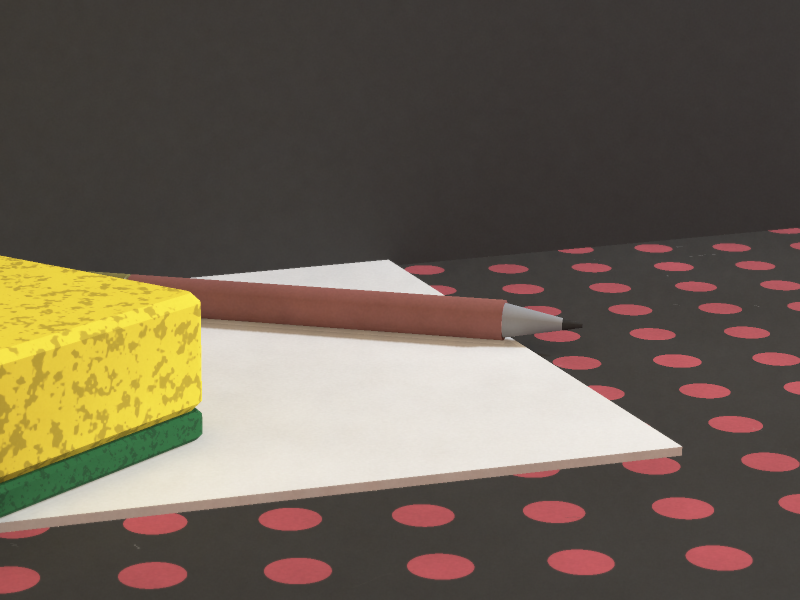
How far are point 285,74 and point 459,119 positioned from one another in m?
0.056

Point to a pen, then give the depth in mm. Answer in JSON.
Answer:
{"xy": [360, 309], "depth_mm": 451}

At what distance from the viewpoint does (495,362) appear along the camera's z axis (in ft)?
1.410

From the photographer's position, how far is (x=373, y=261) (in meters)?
0.530

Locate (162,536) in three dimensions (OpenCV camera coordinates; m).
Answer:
(-0.042, 0.042, 0.326)

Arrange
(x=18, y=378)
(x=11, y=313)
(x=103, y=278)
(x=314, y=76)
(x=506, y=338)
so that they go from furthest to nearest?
(x=314, y=76), (x=506, y=338), (x=103, y=278), (x=11, y=313), (x=18, y=378)

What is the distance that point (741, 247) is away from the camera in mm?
563

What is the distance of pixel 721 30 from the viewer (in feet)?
1.846

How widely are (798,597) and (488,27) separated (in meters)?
0.261

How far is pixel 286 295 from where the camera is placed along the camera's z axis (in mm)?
455

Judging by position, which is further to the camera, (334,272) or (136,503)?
(334,272)

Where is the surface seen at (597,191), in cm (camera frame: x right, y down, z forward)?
(6.0, -3.3, 55.7)

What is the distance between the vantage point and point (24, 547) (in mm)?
321

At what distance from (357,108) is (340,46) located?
0.018 meters

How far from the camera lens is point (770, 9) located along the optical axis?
56.8cm

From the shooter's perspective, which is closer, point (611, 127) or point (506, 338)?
point (506, 338)

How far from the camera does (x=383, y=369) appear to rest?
423 millimetres

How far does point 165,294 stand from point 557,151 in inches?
8.28
